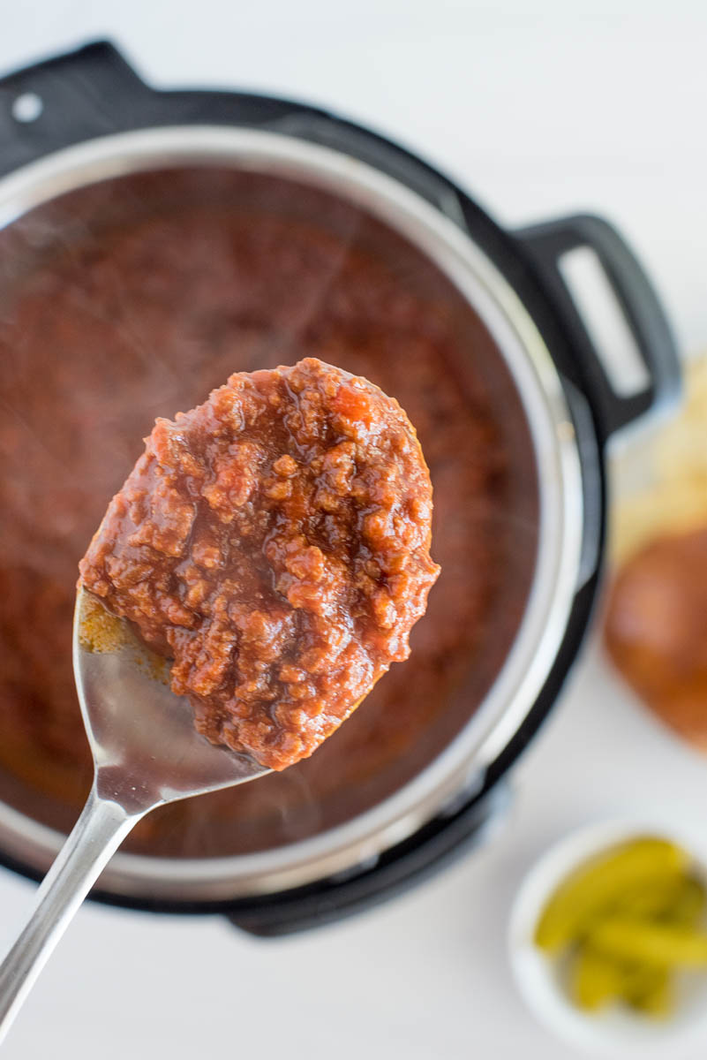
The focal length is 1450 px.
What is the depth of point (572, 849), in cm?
51.7
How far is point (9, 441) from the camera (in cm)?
44.1
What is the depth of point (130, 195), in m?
0.44
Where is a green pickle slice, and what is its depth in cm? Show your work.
Position in the image: (604, 887)
Opposite edges: (536, 934), (673, 843)
Size in the image = √((673 − 536)² + (934 − 843)²) = 164 px
Physical size ≈ 5.9 cm
Depth = focal length × physical size / size in the image = 1450 × 5.9 / 164 = 52.2 cm
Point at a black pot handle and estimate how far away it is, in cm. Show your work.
Position in the image: (628, 301)
Opposite edges: (563, 218), (654, 407)
Size in the image = √((654 − 563)² + (407 − 218)²) = 210 px
Physical size ≈ 6.5 cm
Depth = focal length × physical size / size in the image = 1450 × 6.5 / 210 = 44.9 cm
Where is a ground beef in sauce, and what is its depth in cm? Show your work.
Position in the image: (274, 555)
Opposite edges: (236, 748), (312, 360)
Size in the image = √((312 − 236)² + (748 − 360)²) = 395 px
Physical size ≈ 9.2 cm
Depth = focal length × physical size / size in the image = 1450 × 9.2 / 395 = 33.8 cm
